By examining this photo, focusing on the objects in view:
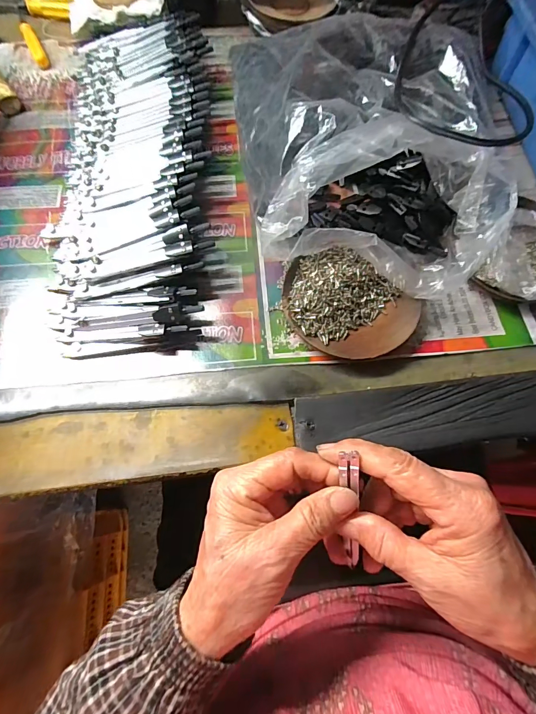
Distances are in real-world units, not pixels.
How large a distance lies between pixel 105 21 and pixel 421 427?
580 millimetres

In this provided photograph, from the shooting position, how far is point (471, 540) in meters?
0.171

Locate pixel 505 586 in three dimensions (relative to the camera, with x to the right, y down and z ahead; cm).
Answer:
(11.3, 10.9, 16.8)

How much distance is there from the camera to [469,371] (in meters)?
0.299

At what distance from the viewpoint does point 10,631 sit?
0.457 meters

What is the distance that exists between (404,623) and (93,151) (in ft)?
1.680

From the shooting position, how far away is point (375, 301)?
0.309 m

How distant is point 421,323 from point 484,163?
0.485 ft

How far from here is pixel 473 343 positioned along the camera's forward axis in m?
0.306

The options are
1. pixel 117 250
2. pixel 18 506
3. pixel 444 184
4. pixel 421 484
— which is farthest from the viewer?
pixel 18 506

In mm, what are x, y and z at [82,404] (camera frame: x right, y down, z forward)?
(-145, 37, 278)

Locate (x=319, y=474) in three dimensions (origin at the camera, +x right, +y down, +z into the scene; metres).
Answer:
(0.030, 0.068, 0.206)

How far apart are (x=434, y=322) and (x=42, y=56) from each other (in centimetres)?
53.9

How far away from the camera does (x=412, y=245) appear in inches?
13.26

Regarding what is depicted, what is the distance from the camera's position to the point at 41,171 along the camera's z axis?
372 millimetres

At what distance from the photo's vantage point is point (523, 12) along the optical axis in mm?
358

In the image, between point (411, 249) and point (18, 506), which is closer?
point (411, 249)

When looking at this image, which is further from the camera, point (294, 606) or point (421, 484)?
point (294, 606)

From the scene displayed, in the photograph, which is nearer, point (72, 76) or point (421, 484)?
point (421, 484)

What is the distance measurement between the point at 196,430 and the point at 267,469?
3.56 inches

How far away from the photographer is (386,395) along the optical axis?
27.7cm

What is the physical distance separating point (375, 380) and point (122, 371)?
0.209 m

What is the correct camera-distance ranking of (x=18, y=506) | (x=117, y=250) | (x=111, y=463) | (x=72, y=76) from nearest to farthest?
(x=111, y=463) < (x=117, y=250) < (x=72, y=76) < (x=18, y=506)
